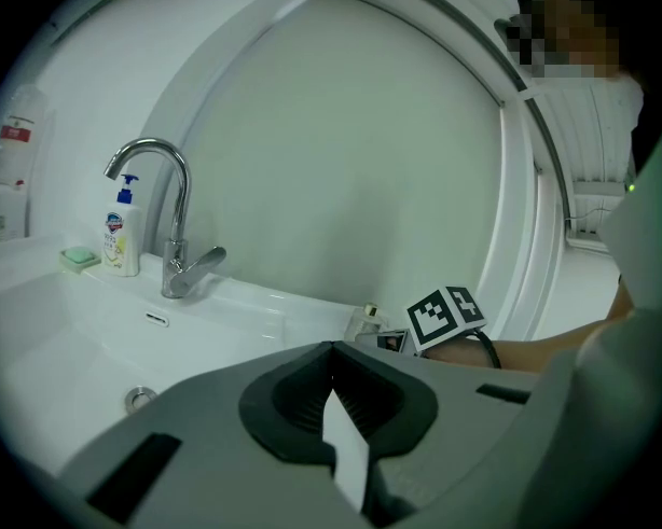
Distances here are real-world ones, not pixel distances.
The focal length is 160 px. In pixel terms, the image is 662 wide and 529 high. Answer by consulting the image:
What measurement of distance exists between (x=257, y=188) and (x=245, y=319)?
36.6 centimetres

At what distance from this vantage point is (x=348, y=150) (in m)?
0.475

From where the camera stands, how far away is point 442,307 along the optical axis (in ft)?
0.556

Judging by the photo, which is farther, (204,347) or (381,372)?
(204,347)

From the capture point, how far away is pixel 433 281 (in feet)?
2.245

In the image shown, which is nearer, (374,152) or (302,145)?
(302,145)

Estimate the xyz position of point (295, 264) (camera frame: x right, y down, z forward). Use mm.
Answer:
(-108, 0, 495)

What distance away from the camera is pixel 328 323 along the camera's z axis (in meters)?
0.378

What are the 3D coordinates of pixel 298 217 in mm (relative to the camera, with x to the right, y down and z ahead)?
(-99, -143, 473)

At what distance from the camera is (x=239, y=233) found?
0.434 metres

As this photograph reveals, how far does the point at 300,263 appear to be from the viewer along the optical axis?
49.9 cm

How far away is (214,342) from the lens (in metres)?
0.229

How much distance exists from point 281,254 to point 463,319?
0.453m

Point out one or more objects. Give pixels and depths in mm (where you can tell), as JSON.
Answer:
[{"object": "white pump dispenser", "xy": [120, 233]}, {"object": "curved chrome faucet", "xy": [182, 193], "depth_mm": 205}]

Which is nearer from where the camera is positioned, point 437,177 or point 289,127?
point 289,127

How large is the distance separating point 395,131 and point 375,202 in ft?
1.026

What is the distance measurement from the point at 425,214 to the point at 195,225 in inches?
32.33

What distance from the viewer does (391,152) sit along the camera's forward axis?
514mm
